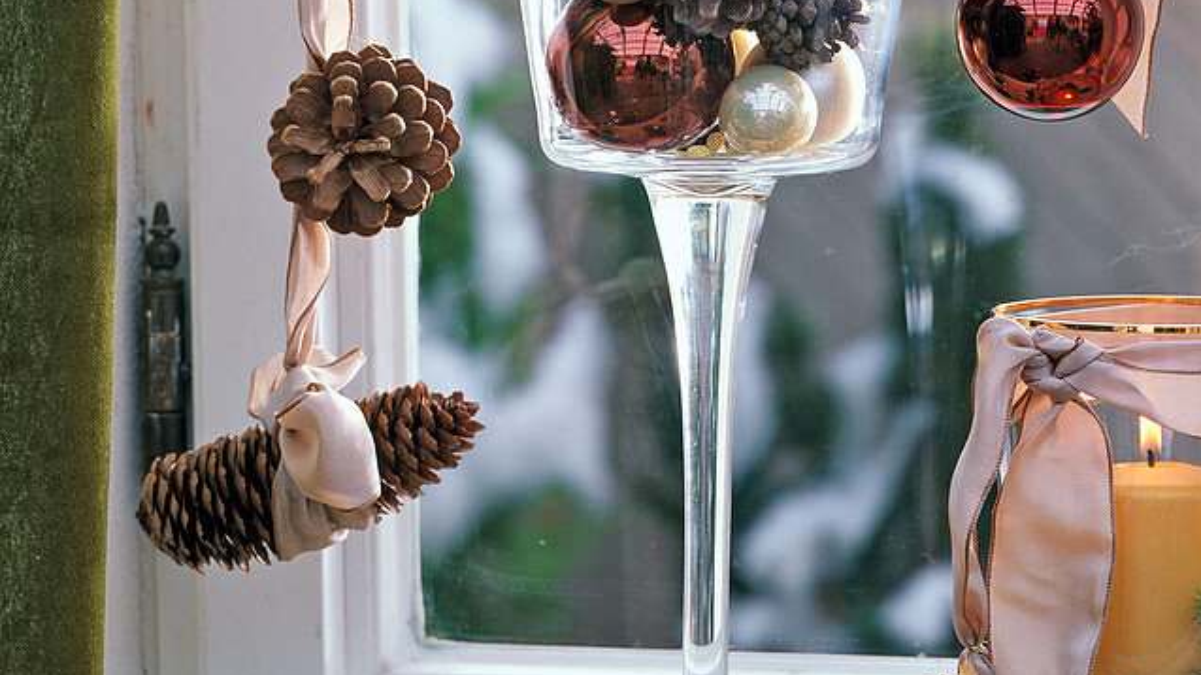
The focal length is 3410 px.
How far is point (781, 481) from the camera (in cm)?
135.2
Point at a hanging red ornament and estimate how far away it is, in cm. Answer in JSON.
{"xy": [1051, 19], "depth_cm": 118.7}
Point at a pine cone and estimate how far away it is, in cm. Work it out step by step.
Pixel: (247, 464)
Edges: (140, 523), (476, 415)
Apparent span = √((476 - 140)² + (523 - 415)²) = 353 px
Real span ≈ 12.7 cm
Depth = focal length · real span / apparent span = 3410 · 12.7 / 353 = 122.7 cm
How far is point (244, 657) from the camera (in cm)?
134.4
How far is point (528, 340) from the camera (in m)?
1.366
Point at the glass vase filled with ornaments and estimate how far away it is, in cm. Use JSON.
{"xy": [711, 16], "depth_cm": 114.7}
